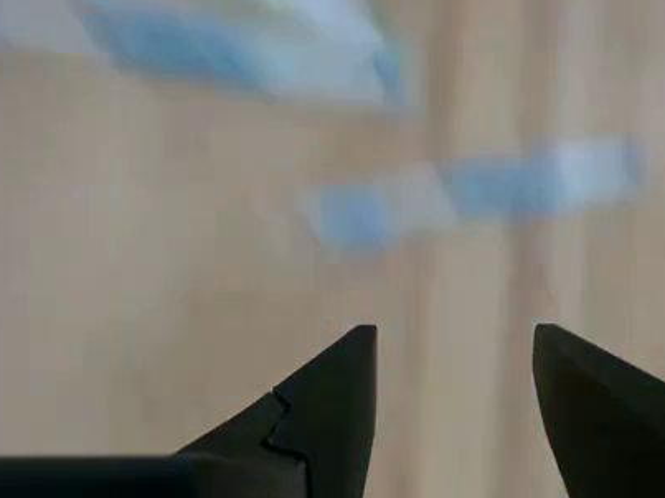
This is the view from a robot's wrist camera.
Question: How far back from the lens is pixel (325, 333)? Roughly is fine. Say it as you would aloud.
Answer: two hundred sixteen millimetres

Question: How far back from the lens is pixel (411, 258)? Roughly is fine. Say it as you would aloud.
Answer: two hundred twenty-eight millimetres

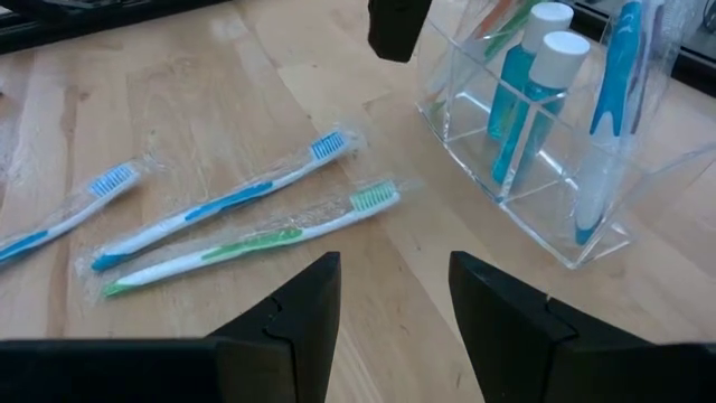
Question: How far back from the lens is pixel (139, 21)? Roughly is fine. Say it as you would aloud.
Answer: four hundred fifty-nine millimetres

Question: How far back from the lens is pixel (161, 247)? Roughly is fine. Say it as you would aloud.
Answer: two hundred twenty-nine millimetres

